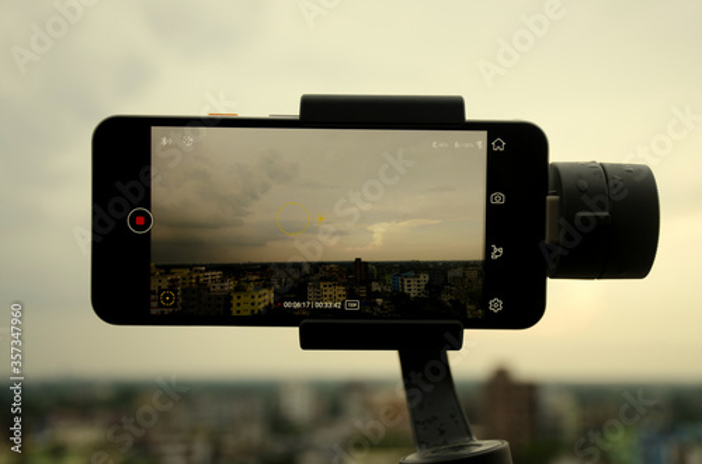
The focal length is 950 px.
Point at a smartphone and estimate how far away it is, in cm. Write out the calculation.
Pixel: (319, 222)
Edge pixels: (96, 222), (542, 226)
Apparent size = √((542 - 96)² + (226 - 222)²) = 446 px
Real size ≈ 15.5 cm
Depth = focal length · real size / apparent size = 950 · 15.5 / 446 = 33.0 cm
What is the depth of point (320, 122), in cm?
32.8
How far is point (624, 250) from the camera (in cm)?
32.1
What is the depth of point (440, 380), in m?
0.321
